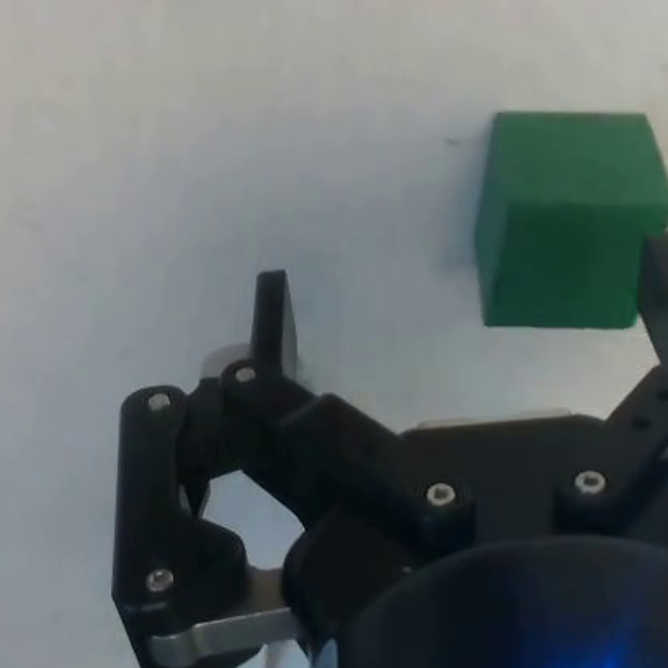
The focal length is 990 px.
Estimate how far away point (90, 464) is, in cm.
45.2
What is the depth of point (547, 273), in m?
0.303
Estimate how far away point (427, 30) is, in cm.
30.0
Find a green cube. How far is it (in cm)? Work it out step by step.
Position in the image: (570, 213)
Endpoints: (572, 327), (576, 113)
Span in the image = √((576 - 572)² + (327 - 113)²) = 214 px
Physical span ≈ 6.7 cm
Distance = focal length · physical span / span in the image = 990 · 6.7 / 214 = 31.0 cm
